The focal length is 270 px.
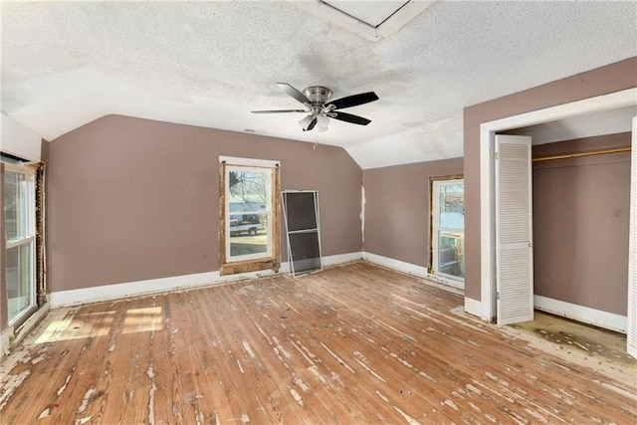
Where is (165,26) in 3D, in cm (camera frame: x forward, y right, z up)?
(170, -96, 117)

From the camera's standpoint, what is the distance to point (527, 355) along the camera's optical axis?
7.77ft

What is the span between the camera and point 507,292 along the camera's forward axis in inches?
117

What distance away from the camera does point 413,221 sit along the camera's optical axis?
4934 mm

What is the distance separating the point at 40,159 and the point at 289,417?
3795 millimetres

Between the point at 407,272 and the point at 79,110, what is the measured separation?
5.26m

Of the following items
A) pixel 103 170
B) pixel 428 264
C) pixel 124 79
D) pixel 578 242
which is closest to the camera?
pixel 124 79

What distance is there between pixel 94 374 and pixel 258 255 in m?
2.84

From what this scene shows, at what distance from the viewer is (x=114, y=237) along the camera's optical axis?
3.67m

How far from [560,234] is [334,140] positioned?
11.7 ft

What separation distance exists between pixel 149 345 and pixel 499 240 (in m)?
3.71

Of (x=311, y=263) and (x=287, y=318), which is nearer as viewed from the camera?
(x=287, y=318)

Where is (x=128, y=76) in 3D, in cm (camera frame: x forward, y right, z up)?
(240, -168, 121)

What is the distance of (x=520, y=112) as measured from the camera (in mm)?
2711

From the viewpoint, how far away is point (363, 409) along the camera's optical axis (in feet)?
5.78

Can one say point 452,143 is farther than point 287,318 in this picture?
Yes

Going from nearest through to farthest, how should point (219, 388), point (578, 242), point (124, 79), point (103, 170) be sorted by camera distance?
point (219, 388)
point (124, 79)
point (578, 242)
point (103, 170)

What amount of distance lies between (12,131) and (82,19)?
172 cm

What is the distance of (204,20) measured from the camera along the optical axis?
1.65 meters

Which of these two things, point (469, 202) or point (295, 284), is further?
point (295, 284)

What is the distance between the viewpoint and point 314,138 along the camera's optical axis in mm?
5039

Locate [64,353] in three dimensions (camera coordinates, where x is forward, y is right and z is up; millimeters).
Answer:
(2408, -2263, -1258)

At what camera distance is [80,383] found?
2020 mm
